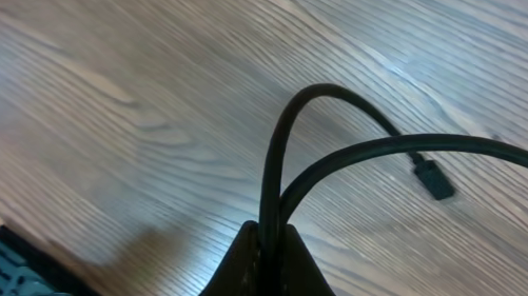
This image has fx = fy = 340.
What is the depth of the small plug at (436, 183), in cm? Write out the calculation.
Physical span ~ 4.1 cm
Endpoints: (420, 162), (447, 197)
Span in the image = sqrt((447 - 420)**2 + (197 - 162)**2) = 44 px
Distance from the camera = focal length * physical span / span in the image = 340 * 4.1 / 44 = 31.7 cm
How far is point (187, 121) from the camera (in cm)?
33.3
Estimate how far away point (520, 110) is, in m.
0.293
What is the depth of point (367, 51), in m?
0.303
